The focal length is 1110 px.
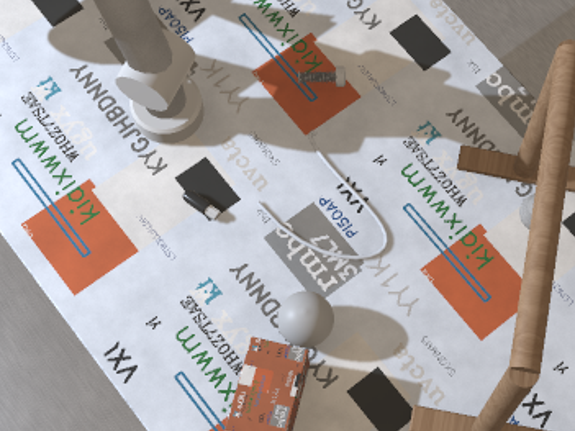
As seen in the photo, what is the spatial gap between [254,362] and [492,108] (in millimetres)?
442

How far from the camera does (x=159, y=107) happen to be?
4.135 ft

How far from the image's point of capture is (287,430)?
1.15m

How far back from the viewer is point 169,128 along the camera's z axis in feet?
4.32

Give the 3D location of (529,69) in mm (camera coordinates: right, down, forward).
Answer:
(464, -281, 2099)

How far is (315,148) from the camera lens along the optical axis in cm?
133.4

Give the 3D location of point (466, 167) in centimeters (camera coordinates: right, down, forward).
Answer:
(21.3, -5.7, 131.1)

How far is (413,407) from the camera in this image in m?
1.21

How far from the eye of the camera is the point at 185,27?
4.613 feet

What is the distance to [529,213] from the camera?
1.05 metres

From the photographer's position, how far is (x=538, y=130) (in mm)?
1186

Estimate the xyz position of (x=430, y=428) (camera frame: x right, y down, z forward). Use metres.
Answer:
(0.155, 0.232, 1.197)

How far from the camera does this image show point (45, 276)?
129.1 centimetres
